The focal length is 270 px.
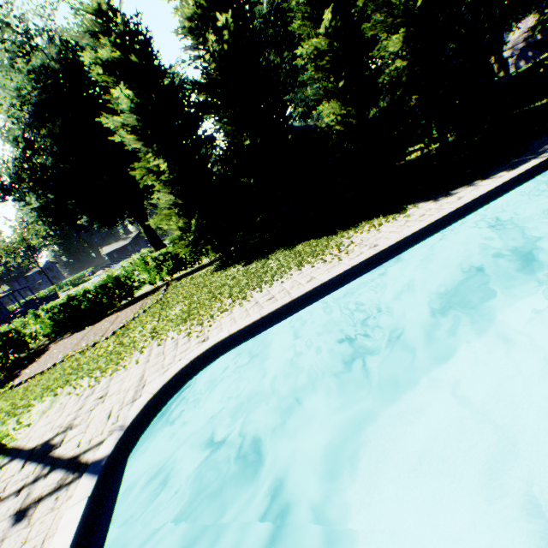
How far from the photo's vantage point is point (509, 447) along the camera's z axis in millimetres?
4480

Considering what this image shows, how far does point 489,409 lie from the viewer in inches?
201

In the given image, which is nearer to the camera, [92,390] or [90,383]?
[92,390]

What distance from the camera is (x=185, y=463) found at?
551 cm

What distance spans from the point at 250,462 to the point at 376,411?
10.5 ft

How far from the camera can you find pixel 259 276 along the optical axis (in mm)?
9250

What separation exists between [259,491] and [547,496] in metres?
4.82

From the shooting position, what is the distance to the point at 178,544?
15.6 ft

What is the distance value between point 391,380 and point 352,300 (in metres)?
2.12

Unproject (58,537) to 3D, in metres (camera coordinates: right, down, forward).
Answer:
(-2.52, 3.08, 3.21)

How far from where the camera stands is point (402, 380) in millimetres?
6512

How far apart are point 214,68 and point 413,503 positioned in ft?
51.9

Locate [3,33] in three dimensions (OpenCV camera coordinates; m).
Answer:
(-18.84, -16.75, 19.11)

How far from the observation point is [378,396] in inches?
255

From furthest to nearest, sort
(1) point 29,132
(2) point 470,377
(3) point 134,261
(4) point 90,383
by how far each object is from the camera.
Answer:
(3) point 134,261 > (1) point 29,132 > (4) point 90,383 > (2) point 470,377

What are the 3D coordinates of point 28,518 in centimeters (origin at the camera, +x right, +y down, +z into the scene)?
(-335, 334, 374)

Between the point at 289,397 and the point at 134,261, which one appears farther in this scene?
the point at 134,261

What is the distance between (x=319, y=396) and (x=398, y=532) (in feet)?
10.5

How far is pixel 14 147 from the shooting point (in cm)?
2106

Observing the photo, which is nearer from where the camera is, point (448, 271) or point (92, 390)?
point (92, 390)

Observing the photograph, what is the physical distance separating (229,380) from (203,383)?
24.1 inches

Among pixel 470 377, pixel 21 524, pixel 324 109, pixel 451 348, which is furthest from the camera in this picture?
pixel 324 109

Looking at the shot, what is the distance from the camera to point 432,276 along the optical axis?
7523 mm
